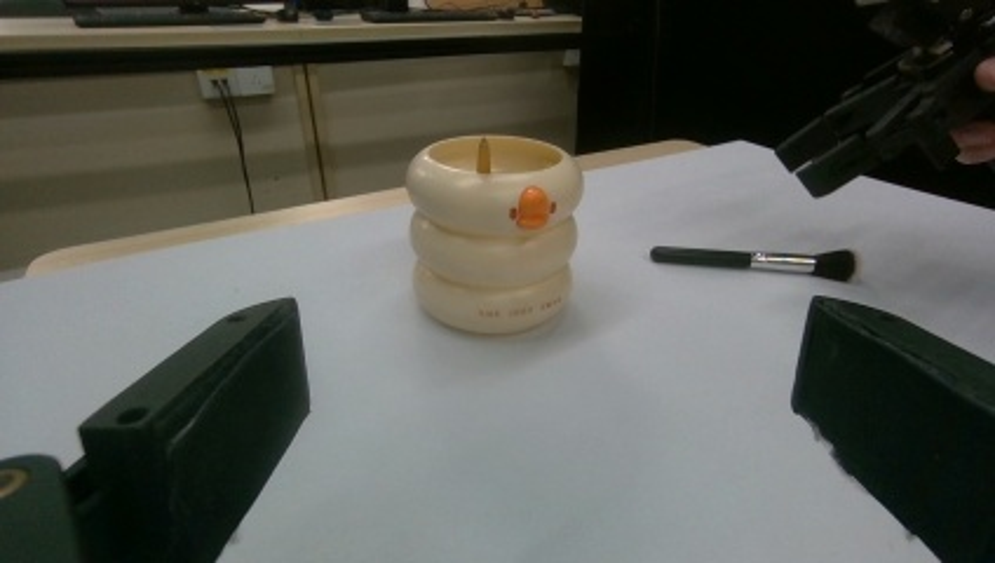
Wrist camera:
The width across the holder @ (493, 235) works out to 95 mm.
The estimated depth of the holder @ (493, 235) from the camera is 269 mm.
